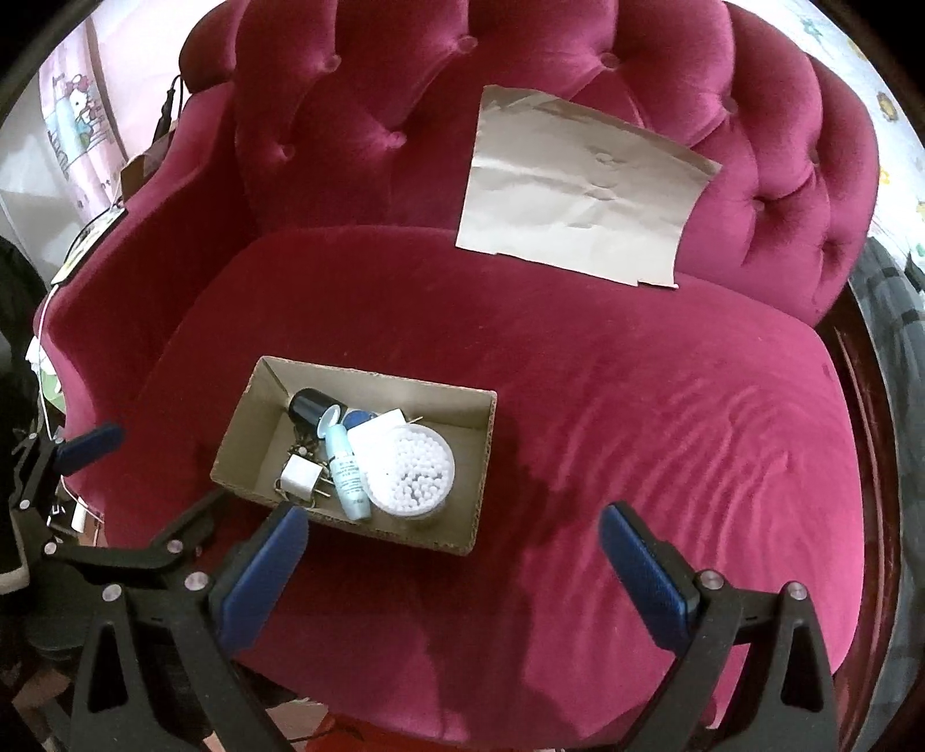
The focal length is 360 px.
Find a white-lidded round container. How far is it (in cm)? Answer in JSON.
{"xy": [415, 460], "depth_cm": 23.1}
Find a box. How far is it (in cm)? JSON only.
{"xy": [258, 439], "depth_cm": 29.7}
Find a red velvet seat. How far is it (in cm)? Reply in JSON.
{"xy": [695, 403], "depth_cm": 32.9}
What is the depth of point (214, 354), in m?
0.375
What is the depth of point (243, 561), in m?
0.071
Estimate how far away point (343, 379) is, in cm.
29.1
